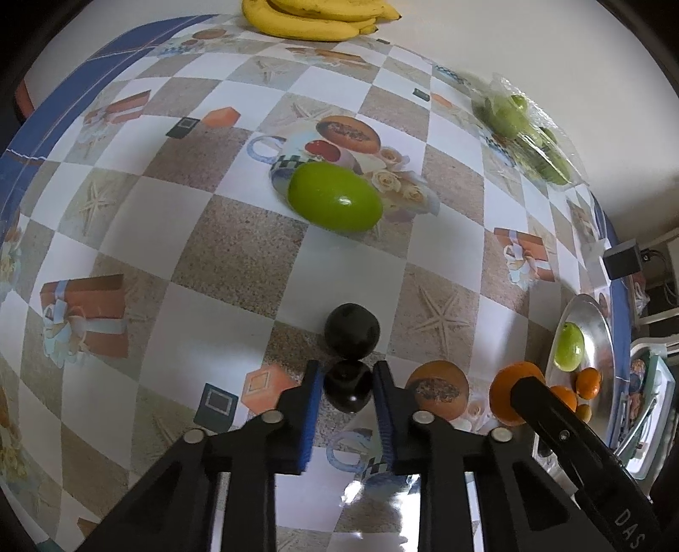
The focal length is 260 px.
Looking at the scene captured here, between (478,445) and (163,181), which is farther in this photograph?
(163,181)

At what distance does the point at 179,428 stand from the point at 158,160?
179mm

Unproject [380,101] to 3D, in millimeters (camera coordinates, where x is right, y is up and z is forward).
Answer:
(35, 191, 197)

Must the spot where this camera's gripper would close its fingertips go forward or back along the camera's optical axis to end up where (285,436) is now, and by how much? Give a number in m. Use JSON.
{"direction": "back", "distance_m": 0.058}

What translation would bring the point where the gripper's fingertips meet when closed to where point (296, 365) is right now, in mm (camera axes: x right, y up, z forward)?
(-26, -1, 6)

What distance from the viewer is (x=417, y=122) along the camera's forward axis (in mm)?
203

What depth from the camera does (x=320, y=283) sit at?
0.149 metres

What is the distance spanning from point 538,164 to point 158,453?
1.592 ft

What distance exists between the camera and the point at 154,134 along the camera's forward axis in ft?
0.444

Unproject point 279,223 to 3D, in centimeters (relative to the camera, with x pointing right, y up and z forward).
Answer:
(-3.9, 4.6, 15.0)

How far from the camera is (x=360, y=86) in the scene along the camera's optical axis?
19.6 centimetres

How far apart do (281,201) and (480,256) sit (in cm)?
15.4

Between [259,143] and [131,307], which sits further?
[259,143]

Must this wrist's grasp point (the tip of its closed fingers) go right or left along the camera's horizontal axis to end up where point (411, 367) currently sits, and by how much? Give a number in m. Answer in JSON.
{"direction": "right", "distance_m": 0.041}

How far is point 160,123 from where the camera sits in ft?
0.453

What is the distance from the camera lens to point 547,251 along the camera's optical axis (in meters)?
0.223

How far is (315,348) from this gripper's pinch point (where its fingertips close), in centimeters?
2.0

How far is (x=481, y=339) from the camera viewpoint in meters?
0.172

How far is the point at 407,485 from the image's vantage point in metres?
0.135

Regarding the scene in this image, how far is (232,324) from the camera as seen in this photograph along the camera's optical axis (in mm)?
131

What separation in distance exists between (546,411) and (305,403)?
10.6 cm

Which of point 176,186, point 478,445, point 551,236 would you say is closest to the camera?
point 478,445

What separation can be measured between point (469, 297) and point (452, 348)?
4.1 cm

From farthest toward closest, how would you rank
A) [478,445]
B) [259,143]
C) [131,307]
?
[259,143], [131,307], [478,445]

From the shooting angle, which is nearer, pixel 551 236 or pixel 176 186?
pixel 176 186

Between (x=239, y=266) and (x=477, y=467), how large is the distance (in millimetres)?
146

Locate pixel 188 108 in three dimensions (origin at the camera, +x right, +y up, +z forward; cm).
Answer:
(-13.2, 16.2, 14.7)
